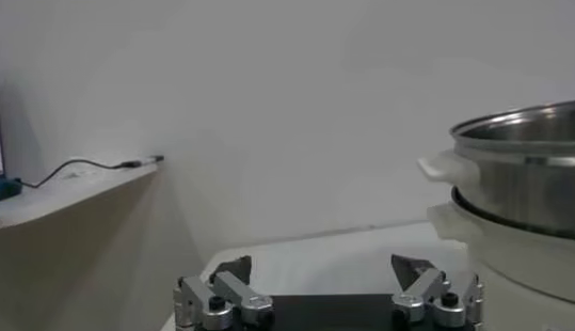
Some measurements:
Point x=182, y=109 is how far from the camera?
Answer: 730 mm
depth of point x=177, y=157
Answer: 750 mm
Identify whichever of point x=544, y=126 and point x=34, y=274 lies farther from the camera.
Answer: point x=34, y=274
How far is point x=307, y=42 from where the picture was taken?
Answer: 677 mm
